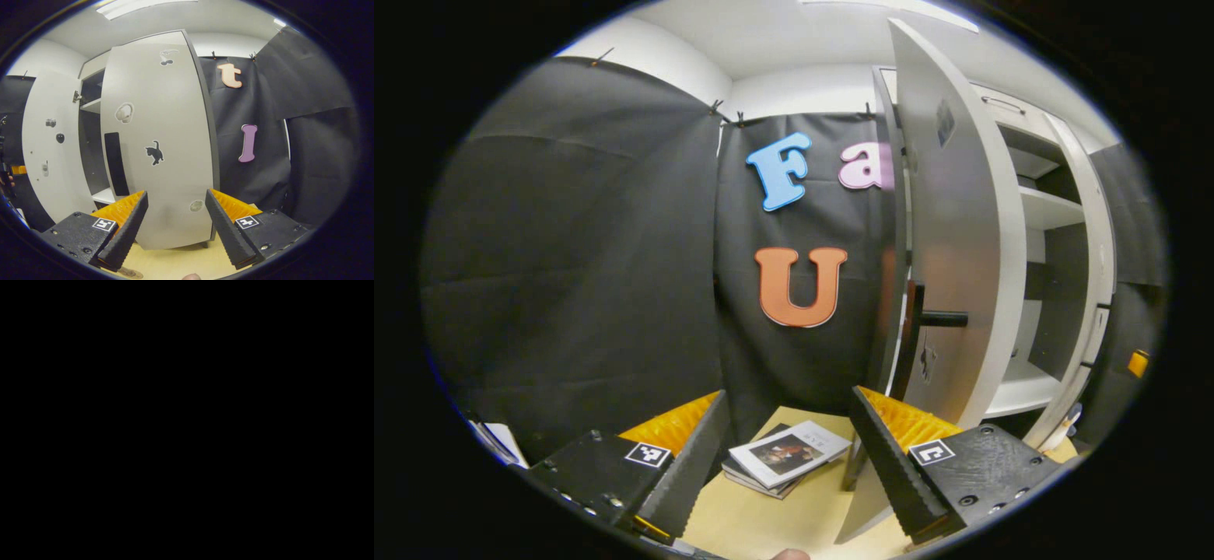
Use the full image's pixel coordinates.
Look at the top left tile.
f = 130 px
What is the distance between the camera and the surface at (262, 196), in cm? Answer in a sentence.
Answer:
Looking through the camera, the surface at (262, 196) is about 88.8 centimetres away.
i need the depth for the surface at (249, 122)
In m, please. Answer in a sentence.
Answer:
From where the picture was taken, the surface at (249, 122) is about 0.895 metres away.
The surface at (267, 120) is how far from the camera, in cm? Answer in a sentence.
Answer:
Seen from the camera, the surface at (267, 120) lies at a depth of 86.7 centimetres.
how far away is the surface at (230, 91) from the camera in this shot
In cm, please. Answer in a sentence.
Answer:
From where the picture was taken, the surface at (230, 91) is about 89.5 centimetres away.
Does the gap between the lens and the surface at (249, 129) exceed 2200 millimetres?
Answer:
Nope
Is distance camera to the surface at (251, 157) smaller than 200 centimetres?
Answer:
Yep
